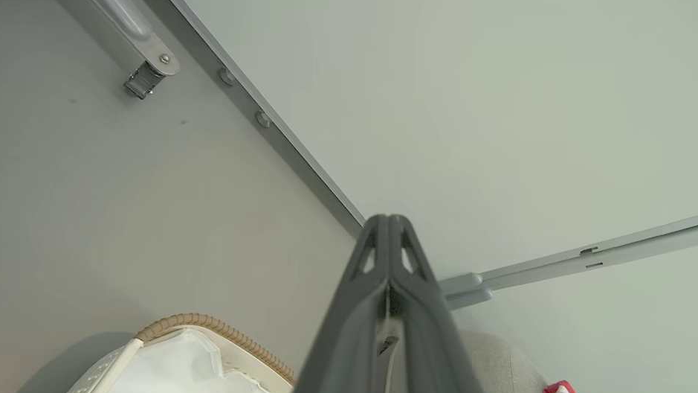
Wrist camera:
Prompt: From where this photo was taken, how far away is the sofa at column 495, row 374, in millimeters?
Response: Its depth is about 543 mm.

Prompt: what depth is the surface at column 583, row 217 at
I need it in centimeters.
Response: 68.3 cm.

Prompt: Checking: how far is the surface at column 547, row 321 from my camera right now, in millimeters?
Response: It's 905 mm away.

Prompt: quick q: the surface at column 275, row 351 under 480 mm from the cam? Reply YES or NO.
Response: NO

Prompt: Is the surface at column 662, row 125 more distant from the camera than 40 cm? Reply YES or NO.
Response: YES

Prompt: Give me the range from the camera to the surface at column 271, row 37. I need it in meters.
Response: About 0.604 m.

